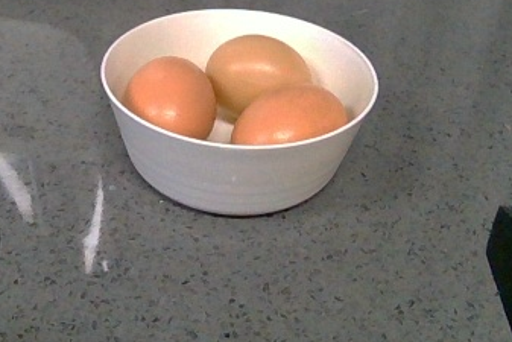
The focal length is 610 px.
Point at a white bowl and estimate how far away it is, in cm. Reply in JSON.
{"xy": [210, 175], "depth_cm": 22.8}
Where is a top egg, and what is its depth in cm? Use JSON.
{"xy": [248, 66], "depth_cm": 27.9}
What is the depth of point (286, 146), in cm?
21.8
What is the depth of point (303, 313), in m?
0.210
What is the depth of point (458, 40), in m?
0.399
